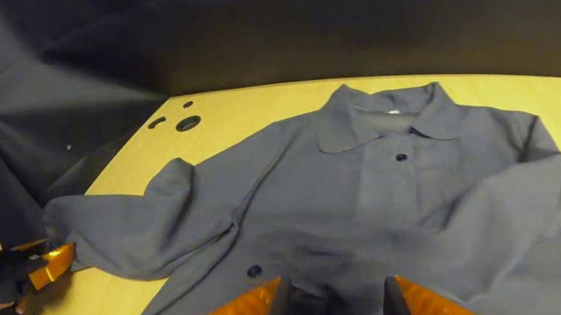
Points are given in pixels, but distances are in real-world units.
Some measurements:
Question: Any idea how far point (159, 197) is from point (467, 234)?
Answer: Approximately 34.3 centimetres.

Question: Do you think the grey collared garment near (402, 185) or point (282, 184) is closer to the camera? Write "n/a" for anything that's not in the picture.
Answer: The grey collared garment near (402, 185).

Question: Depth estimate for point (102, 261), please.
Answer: Approximately 30.8 centimetres.

